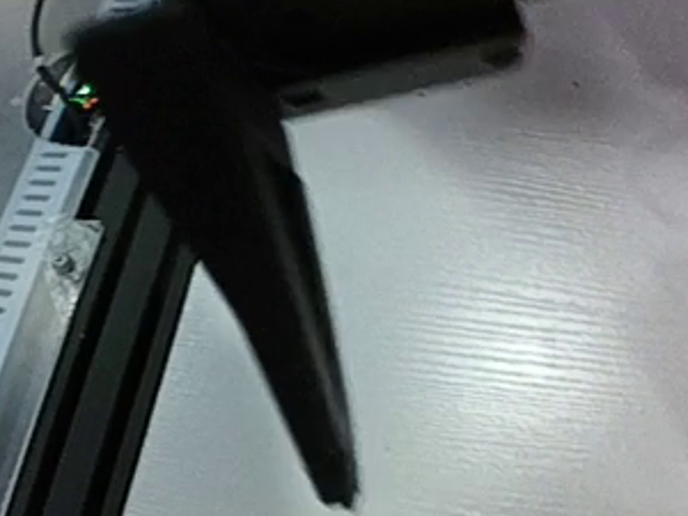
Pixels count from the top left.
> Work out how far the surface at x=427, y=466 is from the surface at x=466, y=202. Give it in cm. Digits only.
15.0
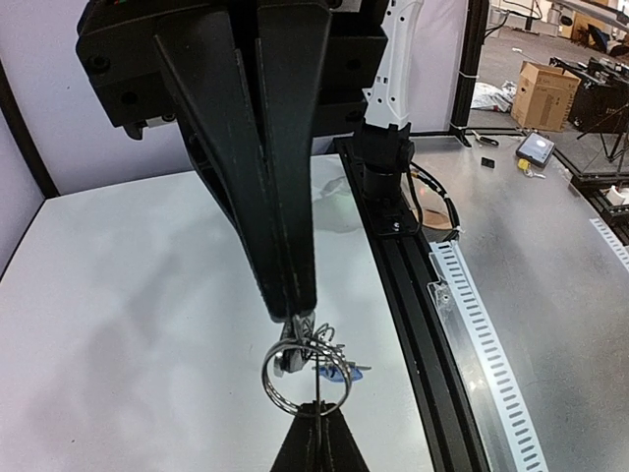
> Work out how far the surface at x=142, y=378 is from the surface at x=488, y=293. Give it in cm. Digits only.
46.3
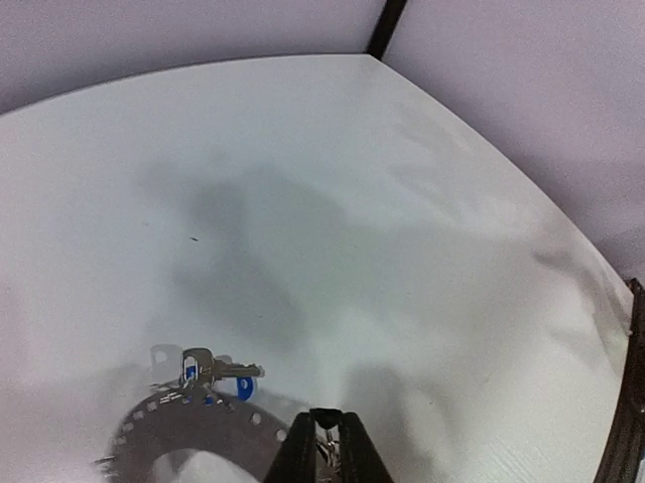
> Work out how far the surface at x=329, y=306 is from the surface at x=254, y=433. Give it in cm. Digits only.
10.6
